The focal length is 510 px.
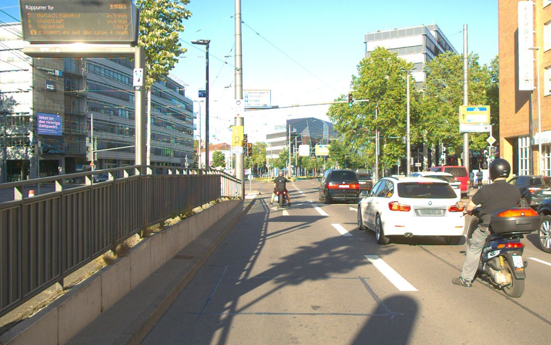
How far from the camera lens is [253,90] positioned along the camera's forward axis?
32.5 meters

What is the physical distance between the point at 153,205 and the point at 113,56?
2266 mm

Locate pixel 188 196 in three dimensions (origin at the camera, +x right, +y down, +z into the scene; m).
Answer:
(-1.81, 0.48, 10.74)

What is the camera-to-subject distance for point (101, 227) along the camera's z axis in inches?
214

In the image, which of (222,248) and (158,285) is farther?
(222,248)

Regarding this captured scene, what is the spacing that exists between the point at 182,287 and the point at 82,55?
3.65 metres

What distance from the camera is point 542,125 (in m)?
33.4

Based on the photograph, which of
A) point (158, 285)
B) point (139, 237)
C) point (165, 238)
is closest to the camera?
point (158, 285)

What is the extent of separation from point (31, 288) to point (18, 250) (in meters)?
0.34

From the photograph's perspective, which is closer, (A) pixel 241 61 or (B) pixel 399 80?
(A) pixel 241 61

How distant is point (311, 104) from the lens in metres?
32.7

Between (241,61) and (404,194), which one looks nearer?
(404,194)

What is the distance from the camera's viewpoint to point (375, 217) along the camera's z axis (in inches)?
466

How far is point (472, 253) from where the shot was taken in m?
6.98

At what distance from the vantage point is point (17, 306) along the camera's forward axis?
3.69 meters

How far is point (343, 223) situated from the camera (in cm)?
1594

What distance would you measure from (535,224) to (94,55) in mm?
6450

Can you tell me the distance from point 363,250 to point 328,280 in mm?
3202

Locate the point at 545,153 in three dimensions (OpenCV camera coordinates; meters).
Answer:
(17.91, -1.19, 33.35)

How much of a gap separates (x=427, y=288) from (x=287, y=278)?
1.98m

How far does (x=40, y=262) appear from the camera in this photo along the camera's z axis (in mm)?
4056

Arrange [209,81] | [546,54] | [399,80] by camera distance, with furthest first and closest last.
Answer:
1. [399,80]
2. [546,54]
3. [209,81]

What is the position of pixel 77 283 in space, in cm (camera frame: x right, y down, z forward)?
(-185, 98, 483)
